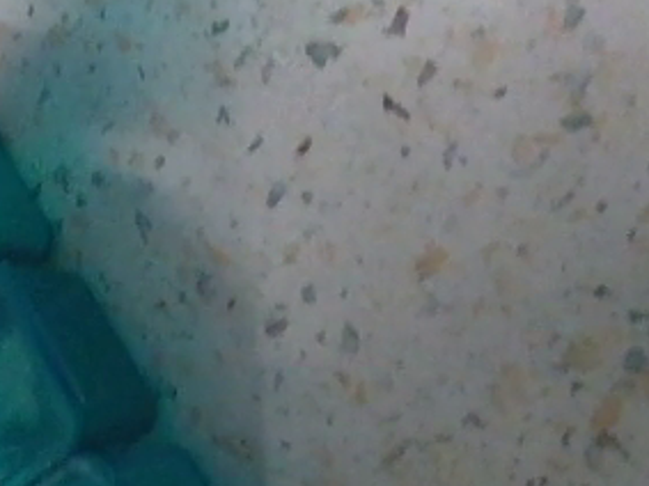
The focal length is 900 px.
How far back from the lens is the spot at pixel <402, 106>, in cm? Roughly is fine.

Looks like 11 cm.

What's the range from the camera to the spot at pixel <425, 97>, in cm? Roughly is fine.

11 cm.

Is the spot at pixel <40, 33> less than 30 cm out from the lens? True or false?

true

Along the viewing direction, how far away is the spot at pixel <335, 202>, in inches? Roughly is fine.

That's 5 in.

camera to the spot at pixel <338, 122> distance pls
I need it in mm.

115 mm, roughly.

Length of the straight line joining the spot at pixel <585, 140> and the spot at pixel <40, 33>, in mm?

Around 76 mm.

